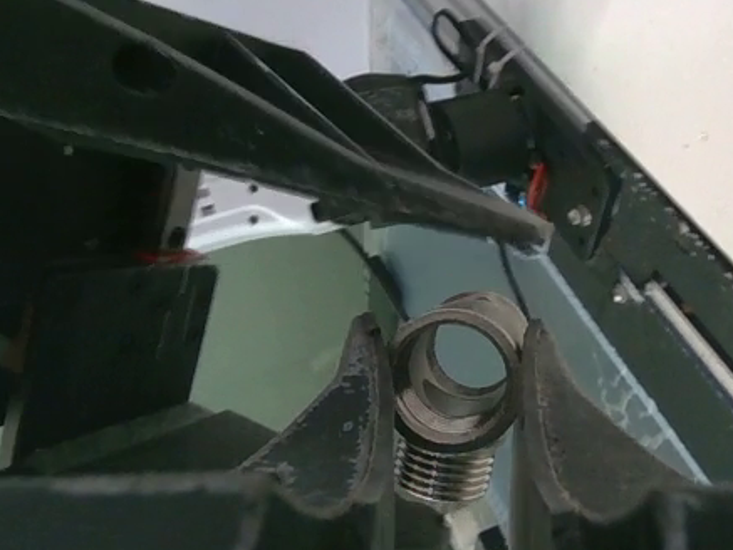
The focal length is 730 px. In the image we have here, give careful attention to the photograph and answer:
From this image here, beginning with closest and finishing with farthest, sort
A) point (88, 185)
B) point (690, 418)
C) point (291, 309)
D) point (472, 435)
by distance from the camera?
point (472, 435), point (88, 185), point (690, 418), point (291, 309)

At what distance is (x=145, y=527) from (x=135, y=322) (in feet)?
0.472

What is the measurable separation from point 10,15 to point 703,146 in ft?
1.003

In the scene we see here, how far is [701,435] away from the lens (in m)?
0.378

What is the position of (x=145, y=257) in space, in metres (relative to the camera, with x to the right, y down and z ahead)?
(-0.050, -0.004, 0.174)

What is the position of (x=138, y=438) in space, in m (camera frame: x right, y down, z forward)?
(-0.051, 0.037, 0.175)

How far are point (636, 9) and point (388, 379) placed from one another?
311 millimetres

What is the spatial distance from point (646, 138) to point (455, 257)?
330 mm

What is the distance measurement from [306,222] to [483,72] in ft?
0.586

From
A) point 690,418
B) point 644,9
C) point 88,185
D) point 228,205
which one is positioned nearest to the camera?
point 88,185

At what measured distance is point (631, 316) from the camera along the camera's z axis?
41.7 centimetres

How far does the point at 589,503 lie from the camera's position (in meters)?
0.064

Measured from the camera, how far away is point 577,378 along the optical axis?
505 mm

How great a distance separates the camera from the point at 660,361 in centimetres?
40.0

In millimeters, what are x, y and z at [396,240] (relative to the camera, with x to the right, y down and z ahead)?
(38, -41, 861)

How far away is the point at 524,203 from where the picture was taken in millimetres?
499

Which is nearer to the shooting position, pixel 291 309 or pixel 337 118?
pixel 337 118

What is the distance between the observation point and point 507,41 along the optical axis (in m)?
0.477

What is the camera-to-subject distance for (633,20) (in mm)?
352

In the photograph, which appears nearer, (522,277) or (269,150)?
(269,150)

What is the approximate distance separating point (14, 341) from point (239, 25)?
59.7 cm

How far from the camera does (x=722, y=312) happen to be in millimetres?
344

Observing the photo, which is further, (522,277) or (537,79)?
(522,277)
